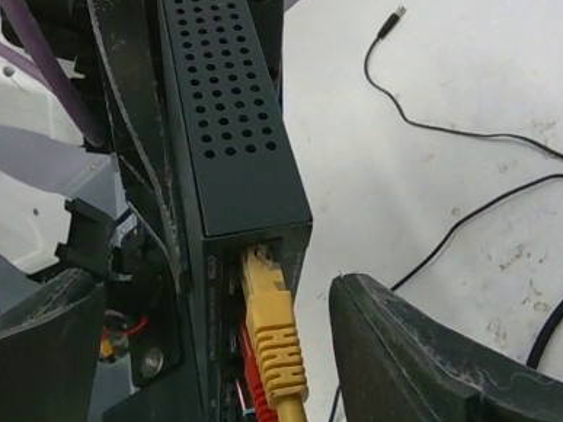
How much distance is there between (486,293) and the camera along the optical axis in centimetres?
45.3

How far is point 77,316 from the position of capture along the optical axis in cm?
12.1

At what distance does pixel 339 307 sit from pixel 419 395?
52 mm

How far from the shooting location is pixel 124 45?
0.236 meters

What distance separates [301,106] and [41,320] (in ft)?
1.884

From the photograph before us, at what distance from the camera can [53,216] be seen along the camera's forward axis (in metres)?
0.554

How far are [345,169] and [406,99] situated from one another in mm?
82

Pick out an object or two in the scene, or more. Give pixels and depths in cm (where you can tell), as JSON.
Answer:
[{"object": "red plug", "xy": [256, 400]}, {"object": "switch", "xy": [232, 120], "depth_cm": 16.1}, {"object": "yellow plug", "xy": [269, 323], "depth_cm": 13.4}]

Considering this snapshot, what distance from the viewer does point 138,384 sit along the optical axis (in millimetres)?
628

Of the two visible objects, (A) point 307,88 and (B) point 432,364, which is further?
(A) point 307,88

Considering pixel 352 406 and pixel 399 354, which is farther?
pixel 352 406

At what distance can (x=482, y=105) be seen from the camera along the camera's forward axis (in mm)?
520

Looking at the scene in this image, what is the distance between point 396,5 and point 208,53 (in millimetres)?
505

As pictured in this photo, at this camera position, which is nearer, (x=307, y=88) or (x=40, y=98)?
(x=40, y=98)

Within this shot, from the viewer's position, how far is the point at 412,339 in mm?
100

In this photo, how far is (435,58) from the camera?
1.877ft

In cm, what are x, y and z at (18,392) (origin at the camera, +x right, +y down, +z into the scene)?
(-3.7, 2.6, 8.6)

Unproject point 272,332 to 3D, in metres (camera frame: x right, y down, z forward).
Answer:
(-0.002, 0.025, 0.133)
